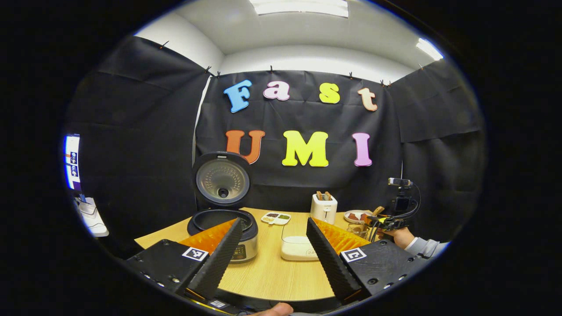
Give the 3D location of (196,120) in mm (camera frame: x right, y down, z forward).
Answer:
(-715, -376, 1008)

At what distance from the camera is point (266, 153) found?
0.981m

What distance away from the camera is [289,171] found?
96.1 cm

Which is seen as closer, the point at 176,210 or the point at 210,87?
the point at 176,210

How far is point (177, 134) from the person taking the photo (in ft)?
2.679

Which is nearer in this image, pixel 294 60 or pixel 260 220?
pixel 260 220

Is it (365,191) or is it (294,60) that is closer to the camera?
(365,191)

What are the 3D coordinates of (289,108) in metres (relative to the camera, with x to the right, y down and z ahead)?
(0.068, -0.425, 0.987)

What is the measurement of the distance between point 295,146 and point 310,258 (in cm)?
79.0

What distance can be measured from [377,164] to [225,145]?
119.1cm

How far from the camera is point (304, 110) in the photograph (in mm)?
979

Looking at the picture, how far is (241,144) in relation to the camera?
39.38 inches

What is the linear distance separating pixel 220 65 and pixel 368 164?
189.3 cm

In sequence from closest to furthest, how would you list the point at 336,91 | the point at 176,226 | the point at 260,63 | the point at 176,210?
the point at 176,226 < the point at 176,210 < the point at 336,91 < the point at 260,63

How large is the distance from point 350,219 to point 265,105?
103.6 centimetres

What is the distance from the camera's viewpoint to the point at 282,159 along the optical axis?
3.191 feet

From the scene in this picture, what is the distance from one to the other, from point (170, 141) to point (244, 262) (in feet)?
3.116

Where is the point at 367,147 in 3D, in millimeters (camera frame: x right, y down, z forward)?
(646, -92, 894)

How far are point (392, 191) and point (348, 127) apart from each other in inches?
26.76

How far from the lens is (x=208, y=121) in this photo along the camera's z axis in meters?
1.013

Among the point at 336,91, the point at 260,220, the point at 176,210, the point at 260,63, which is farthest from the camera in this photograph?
the point at 260,63

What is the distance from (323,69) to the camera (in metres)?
1.024

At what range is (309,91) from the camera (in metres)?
0.977
